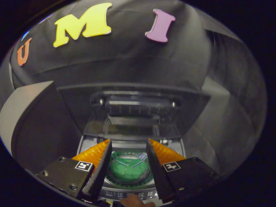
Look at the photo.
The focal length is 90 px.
Prompt: is point (x=198, y=64) behind point (x=84, y=42) depth-wise
True or false?
Response: True.

Prompt: is point (x=172, y=70) behind point (x=192, y=66) depth-wise
True or false?
Response: True.

Prompt: the depth at point (x=179, y=45)?
Response: About 40.4 centimetres.

Prompt: Give the depth of point (x=101, y=53) relative to the camera.
Response: It's roughly 40.4 centimetres from the lens.

Prompt: what depth is point (x=56, y=77) at
Response: That's 43.9 centimetres.

Prompt: From point (x=56, y=77), how far is point (x=179, y=45)?
Response: Best guess: 85.8 centimetres.

